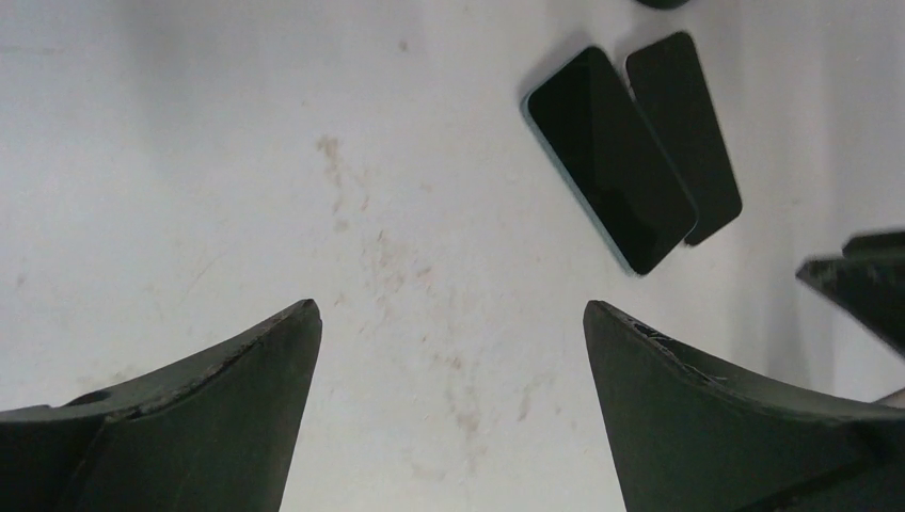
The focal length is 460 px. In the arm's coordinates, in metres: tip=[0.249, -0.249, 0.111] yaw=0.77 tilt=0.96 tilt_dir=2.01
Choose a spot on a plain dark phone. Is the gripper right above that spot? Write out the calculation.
Plain dark phone: pixel (583, 112)
Where the gripper would land: (368, 291)
Offset right in the picture ≈ 0.134 m
Offset up in the picture ≈ 0.110 m
Picture right, in the arm's axes = (cos(yaw), sin(yaw)) = (cos(0.77), sin(0.77)) = (0.718, 0.696)
Picture up, in the arm's axes = (-sin(yaw), cos(yaw)) = (-0.696, 0.718)
Move = offset right × picture right + offset up × picture up = 0.134 × (0.718, 0.696) + 0.110 × (-0.696, 0.718) = (0.020, 0.172) m
Goal = tip + move = (0.249, -0.249) + (0.020, 0.172) = (0.269, -0.077) m
Length of the move = √(0.020² + 0.172²) = 0.173 m
Lined up (within 0.02 m)? 0.173 ≥ 0.02, so no
